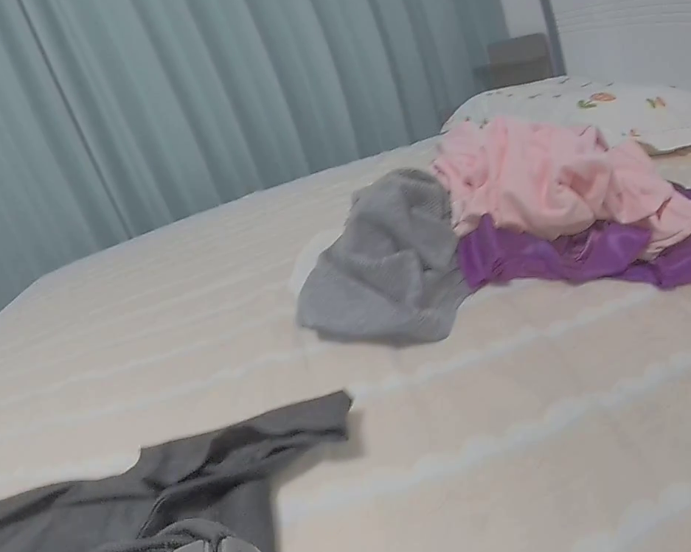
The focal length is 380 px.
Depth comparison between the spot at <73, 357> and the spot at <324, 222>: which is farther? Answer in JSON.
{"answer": "spot at <324, 222>"}
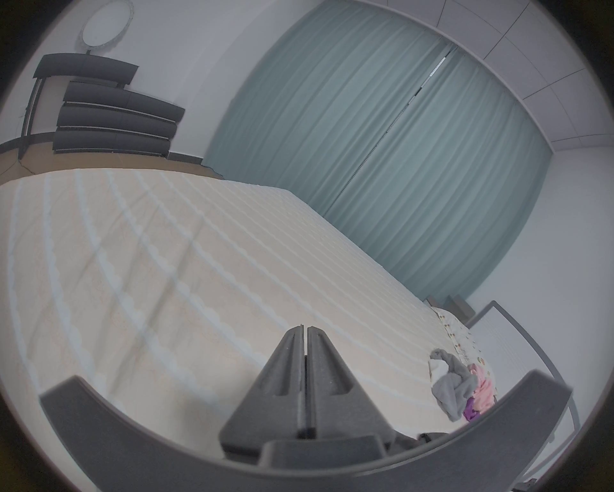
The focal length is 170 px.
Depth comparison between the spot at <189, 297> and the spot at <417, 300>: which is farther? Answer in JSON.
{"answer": "spot at <417, 300>"}
